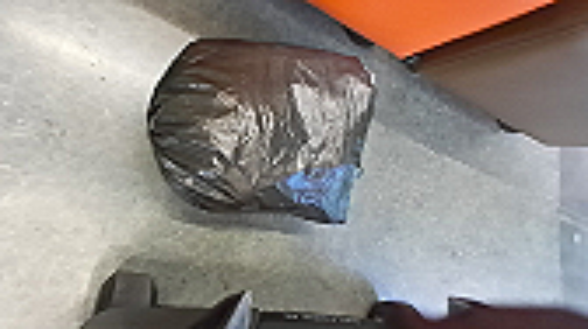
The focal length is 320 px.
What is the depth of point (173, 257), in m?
0.571
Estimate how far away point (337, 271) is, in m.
0.744
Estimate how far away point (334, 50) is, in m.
0.740
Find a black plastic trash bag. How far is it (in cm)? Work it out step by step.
Position in the image: (246, 113)
Edge pixels: (148, 117), (363, 139)
Size in pixels = √((363 - 148)² + (139 - 117)²) = 216 px
True size ≈ 31.8 cm
Depth = focal length × true size / size in pixels = 320 × 31.8 / 216 = 47.1 cm
